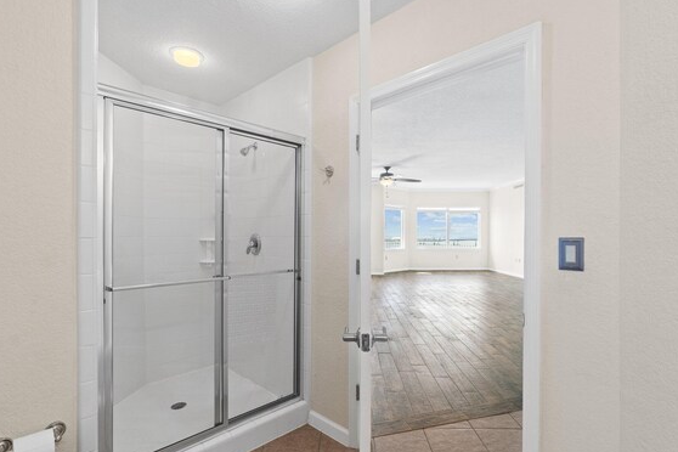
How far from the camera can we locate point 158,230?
7.72 feet

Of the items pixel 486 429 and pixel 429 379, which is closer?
pixel 486 429

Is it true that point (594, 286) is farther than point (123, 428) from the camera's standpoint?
No

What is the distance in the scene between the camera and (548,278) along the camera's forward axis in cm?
114

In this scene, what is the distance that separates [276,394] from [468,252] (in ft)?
30.5

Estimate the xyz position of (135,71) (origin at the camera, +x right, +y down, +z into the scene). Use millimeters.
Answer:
(-1614, -1233, 2603)

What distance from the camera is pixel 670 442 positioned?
29.4 inches

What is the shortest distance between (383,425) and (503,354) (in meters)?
1.78

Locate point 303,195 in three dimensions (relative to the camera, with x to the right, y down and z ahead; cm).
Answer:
(-25, -22, 229)

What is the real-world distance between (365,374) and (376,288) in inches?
245

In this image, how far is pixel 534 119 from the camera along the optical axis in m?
1.18

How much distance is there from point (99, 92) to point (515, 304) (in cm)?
596

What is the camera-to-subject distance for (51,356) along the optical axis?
3.79 feet

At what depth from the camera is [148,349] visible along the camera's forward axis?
8.02ft

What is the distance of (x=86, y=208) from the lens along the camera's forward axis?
48.4 inches

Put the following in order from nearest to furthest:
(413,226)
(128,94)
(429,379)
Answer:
(128,94) → (429,379) → (413,226)

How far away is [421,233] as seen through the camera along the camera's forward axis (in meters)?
10.2

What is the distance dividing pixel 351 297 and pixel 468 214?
9.30 m

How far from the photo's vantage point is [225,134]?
2.04 meters

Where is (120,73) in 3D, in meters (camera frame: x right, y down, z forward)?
(-1.69, -1.18, 2.54)

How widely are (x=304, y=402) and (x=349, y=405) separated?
425 millimetres

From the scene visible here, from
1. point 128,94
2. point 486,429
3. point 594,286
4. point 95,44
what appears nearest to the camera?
point 594,286

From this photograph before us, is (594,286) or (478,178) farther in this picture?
(478,178)
